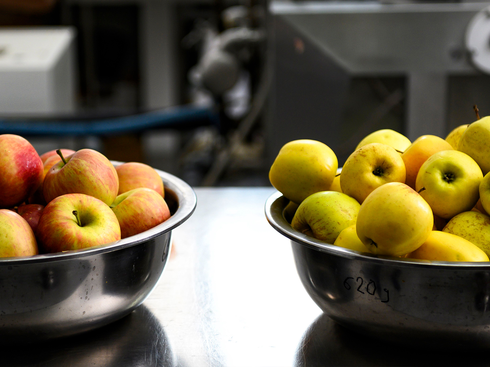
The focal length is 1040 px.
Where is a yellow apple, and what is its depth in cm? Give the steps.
Position in the image: (448, 249)
Edges: (407, 255), (486, 255)
Span in the image = 486 - 407 = 79 px
True span ≈ 7.1 cm
Distance = focal length · true span / span in the image = 1040 · 7.1 / 79 = 93.5 cm
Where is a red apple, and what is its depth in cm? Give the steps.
Position in the image: (76, 223)
Edges: (36, 228), (116, 220)
Span in the image = √((116 - 36)² + (228 - 220)²) = 80 px
True span ≈ 7.6 cm
Distance = focal length · true span / span in the image = 1040 · 7.6 / 80 = 98.8 cm
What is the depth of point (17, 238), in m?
0.956
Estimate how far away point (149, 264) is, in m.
1.021
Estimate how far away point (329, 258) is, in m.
0.967
